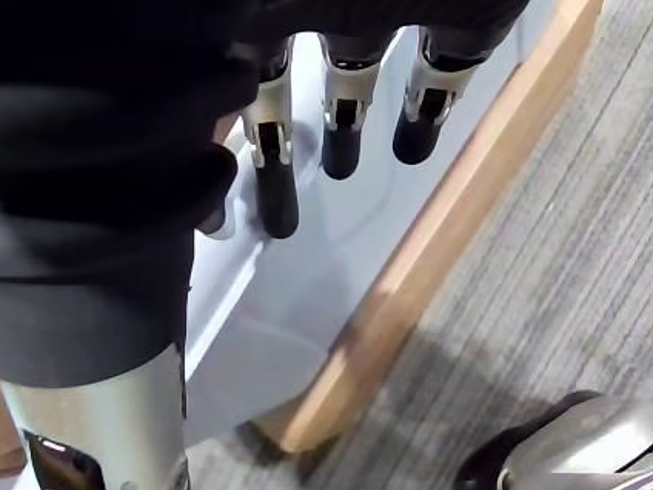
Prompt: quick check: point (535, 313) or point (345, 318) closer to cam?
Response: Point (345, 318)

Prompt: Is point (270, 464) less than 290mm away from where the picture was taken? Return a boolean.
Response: False

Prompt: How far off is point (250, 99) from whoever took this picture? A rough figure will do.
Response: 61mm

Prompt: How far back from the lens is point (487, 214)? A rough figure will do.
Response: 641mm

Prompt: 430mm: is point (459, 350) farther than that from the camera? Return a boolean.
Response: True

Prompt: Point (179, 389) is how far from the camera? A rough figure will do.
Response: 70mm

